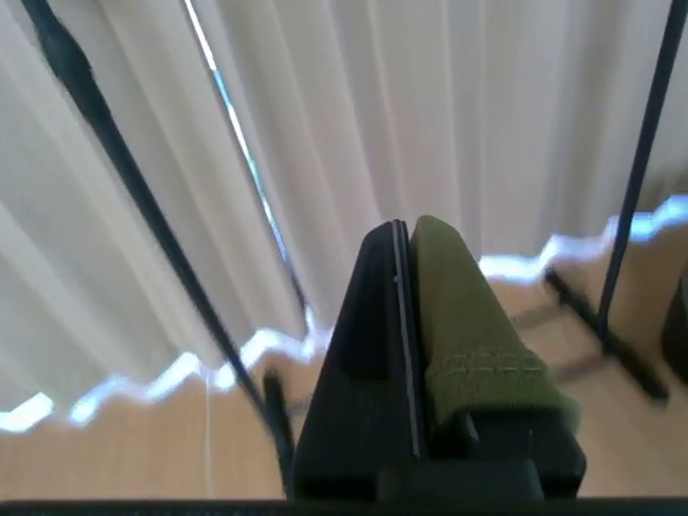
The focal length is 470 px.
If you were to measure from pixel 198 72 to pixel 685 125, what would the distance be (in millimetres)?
1028

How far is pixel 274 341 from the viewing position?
3.854 feet

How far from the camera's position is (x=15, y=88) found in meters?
0.69

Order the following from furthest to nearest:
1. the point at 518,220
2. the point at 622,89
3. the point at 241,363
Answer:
1. the point at 518,220
2. the point at 622,89
3. the point at 241,363

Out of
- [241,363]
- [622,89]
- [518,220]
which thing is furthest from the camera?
[518,220]

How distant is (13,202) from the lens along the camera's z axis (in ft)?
2.59

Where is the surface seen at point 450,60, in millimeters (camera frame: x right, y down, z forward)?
(177, -330, 767)

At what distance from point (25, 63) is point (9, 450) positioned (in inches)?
35.82

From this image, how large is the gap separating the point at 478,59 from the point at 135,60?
564mm

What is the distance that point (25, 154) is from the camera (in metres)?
0.76

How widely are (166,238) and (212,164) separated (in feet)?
0.95

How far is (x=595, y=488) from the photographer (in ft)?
2.63

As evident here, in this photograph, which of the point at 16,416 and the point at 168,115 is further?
the point at 16,416

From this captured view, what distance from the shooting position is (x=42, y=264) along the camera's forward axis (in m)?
0.88

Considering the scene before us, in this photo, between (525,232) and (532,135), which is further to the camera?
(525,232)

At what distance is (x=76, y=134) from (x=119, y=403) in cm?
69.8

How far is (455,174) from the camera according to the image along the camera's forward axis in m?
0.91

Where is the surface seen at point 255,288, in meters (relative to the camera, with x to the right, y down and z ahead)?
(-0.195, 0.067, 1.047)

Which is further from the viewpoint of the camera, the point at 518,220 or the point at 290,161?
the point at 518,220

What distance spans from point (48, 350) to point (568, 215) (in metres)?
1.21

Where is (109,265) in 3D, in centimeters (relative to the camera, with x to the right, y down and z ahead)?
(-45.8, 1.5, 93.7)

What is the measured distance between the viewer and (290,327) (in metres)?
1.12

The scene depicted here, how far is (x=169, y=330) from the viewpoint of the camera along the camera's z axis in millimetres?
1088
